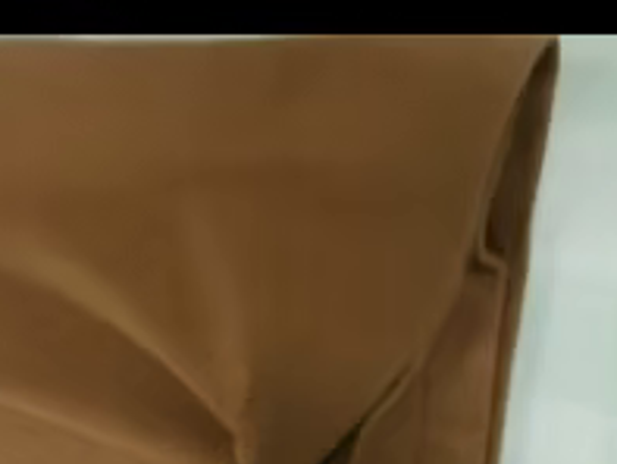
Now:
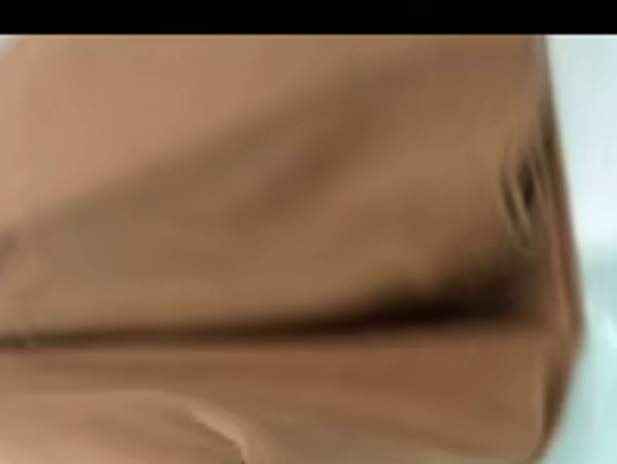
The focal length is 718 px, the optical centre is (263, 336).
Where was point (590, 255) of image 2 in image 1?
out of view
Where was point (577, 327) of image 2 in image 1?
out of view
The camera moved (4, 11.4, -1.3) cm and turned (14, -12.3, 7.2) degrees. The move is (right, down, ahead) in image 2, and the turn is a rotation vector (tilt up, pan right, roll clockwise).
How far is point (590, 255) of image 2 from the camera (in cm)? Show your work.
Match in image 1: out of view, so can't triangulate
Estimated depth ≈ 21.5 cm
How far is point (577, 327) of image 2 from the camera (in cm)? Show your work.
Match in image 1: out of view, so can't triangulate
Estimated depth ≈ 22.5 cm
